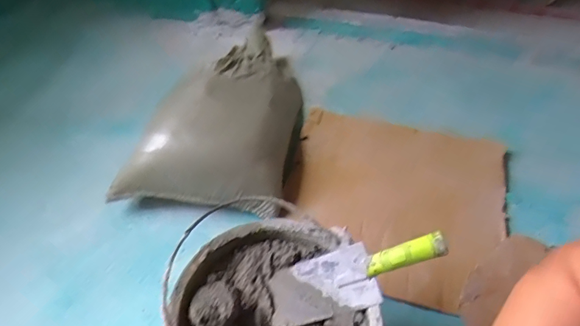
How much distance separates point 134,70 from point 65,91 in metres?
0.235

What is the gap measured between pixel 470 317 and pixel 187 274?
597mm

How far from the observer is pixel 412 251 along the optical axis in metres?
0.576

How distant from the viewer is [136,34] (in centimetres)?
119.1

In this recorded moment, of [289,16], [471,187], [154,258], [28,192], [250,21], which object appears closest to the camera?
[154,258]

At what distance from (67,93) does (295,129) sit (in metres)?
0.718

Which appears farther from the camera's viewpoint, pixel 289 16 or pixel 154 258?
pixel 289 16

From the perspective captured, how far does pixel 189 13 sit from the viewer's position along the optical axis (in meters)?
1.456

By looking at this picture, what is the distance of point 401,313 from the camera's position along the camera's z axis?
2.856 ft

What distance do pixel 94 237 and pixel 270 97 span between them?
1.791 feet

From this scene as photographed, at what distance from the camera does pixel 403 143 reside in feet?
3.471

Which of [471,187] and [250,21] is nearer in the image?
[471,187]

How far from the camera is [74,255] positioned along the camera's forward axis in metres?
0.955

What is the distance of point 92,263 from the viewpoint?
0.935 meters

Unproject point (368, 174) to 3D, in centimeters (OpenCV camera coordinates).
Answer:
(20.0, 2.9, 105.3)

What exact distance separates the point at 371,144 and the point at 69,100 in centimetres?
91.9

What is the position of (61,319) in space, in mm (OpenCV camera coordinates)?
(-462, 318, 845)

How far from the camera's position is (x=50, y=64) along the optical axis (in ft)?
4.071

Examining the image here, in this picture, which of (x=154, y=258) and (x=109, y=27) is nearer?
(x=154, y=258)

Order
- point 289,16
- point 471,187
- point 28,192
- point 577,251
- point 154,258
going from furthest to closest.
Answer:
1. point 289,16
2. point 28,192
3. point 471,187
4. point 154,258
5. point 577,251

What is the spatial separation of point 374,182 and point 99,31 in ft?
2.912

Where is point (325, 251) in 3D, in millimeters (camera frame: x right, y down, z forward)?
(61, 152, 713)

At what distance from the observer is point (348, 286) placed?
0.658 metres
